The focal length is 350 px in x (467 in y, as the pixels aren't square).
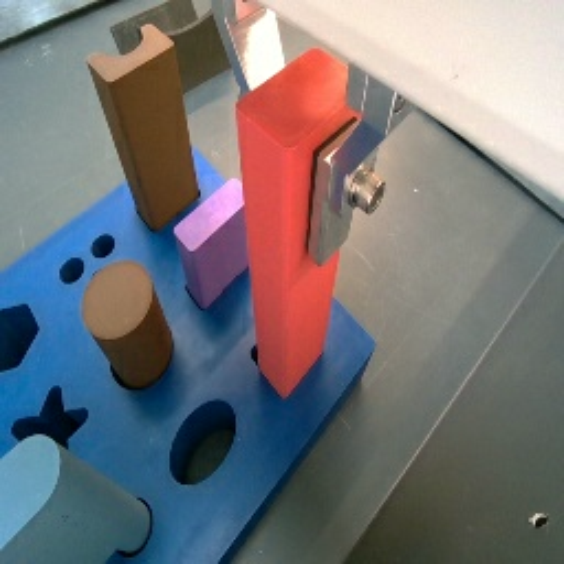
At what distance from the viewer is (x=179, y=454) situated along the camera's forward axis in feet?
0.742

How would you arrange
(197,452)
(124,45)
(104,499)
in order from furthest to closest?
(124,45)
(197,452)
(104,499)

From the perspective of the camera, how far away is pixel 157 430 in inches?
8.43

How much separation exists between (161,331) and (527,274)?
337 mm

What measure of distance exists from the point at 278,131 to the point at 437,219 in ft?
0.970

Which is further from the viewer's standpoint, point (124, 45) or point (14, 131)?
point (124, 45)

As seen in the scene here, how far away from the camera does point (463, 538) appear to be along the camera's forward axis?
23.1 centimetres

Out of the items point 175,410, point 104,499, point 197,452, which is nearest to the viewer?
point 104,499

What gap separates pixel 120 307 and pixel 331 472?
17.0cm

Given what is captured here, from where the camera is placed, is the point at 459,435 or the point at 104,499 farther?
the point at 459,435

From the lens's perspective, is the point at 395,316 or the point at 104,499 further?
the point at 395,316

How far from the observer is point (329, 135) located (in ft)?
0.415

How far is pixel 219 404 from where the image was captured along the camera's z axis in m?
0.227

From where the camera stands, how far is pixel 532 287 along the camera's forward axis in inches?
12.75

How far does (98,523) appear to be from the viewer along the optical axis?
0.460ft

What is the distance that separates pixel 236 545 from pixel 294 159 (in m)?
0.176

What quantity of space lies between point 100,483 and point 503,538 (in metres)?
0.253

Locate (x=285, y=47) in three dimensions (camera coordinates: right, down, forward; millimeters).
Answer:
(14, -258, 497)

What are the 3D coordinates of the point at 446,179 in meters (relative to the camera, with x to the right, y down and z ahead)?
(0.192, -0.089, 0.386)

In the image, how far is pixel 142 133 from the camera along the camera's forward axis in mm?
230

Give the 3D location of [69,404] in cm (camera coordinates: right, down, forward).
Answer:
(-13.2, 5.8, 22.0)

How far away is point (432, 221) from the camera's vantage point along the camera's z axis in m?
0.358

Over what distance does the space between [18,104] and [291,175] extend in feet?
1.541
